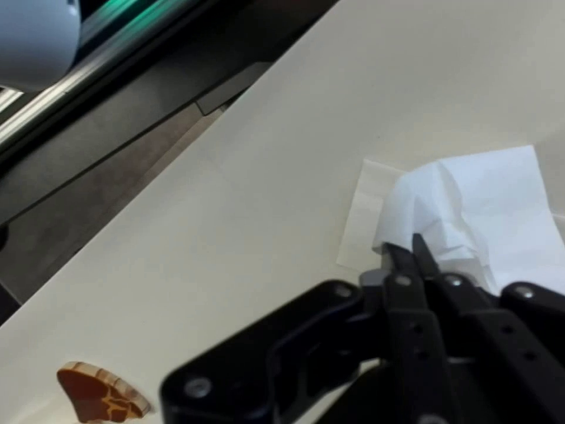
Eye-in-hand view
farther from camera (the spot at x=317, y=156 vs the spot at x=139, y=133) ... spot at x=139, y=133
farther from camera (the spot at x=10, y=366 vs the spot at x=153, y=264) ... spot at x=10, y=366
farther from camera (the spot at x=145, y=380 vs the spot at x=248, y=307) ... spot at x=145, y=380
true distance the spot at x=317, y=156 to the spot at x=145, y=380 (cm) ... 27.6
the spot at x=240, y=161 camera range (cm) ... 31.0
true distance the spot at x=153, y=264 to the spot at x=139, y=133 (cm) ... 14.9
